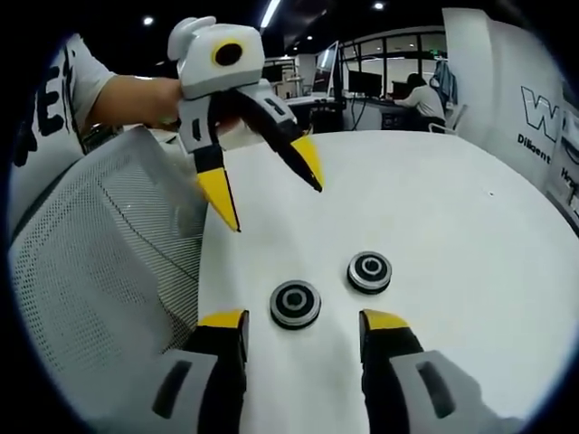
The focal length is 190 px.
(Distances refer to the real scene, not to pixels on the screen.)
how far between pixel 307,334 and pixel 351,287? About 6.2 centimetres.
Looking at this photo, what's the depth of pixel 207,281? About 18.7 centimetres.
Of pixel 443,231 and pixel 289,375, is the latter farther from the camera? Nope.
